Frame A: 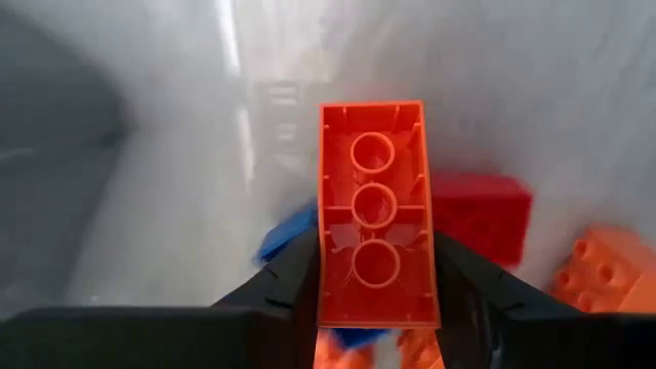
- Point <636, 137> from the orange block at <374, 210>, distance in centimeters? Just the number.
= 11.5
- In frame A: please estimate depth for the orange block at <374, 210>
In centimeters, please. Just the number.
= 9.3
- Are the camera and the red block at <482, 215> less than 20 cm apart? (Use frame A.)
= yes
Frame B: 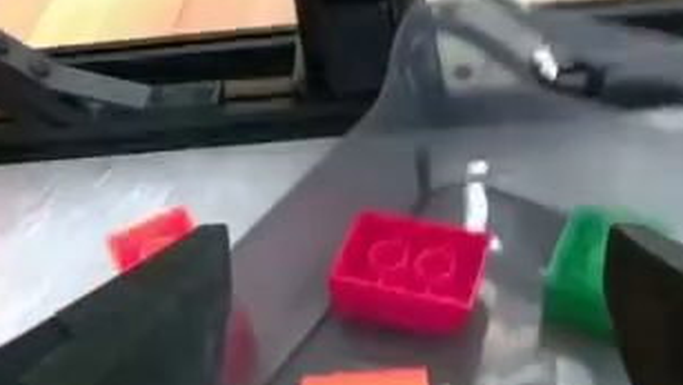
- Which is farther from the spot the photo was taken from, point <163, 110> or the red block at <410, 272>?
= point <163, 110>
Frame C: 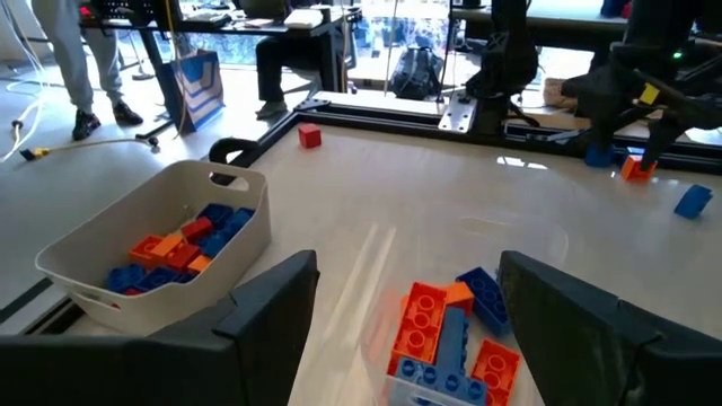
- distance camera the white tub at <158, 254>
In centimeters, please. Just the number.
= 38.8
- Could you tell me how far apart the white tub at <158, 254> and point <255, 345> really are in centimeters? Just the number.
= 37.9
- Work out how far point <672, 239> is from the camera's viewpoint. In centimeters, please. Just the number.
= 43.4
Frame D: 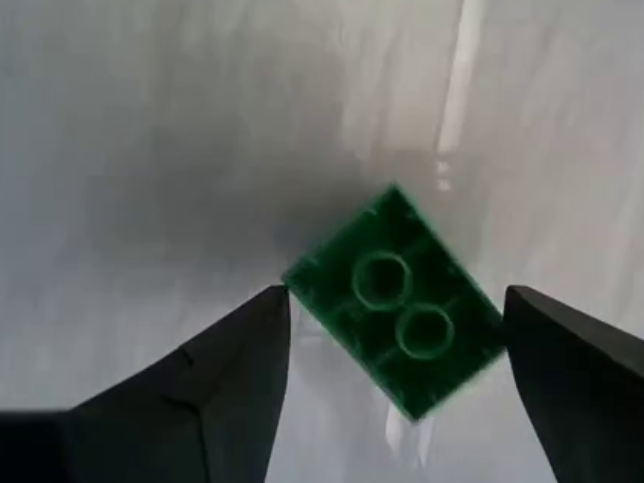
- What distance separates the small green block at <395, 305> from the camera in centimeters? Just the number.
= 10.4
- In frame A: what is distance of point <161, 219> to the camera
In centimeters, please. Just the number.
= 16.1
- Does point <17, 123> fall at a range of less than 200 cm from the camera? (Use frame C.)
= no
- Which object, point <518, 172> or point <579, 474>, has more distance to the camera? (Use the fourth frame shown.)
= point <518, 172>
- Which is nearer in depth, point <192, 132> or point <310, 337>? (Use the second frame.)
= point <310, 337>
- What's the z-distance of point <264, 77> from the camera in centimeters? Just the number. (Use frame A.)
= 13.0
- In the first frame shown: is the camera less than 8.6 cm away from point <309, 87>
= no
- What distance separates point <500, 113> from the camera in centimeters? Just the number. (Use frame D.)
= 12.3
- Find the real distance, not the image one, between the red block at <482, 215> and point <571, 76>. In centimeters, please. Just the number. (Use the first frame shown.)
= 6.3
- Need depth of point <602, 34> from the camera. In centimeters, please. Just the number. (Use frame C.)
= 76.5
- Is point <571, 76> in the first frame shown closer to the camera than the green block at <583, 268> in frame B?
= yes
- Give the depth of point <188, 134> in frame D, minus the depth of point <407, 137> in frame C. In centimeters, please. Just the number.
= -55.1
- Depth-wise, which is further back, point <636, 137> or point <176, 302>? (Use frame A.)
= point <176, 302>
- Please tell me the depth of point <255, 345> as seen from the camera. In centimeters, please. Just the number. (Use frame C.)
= 6.7
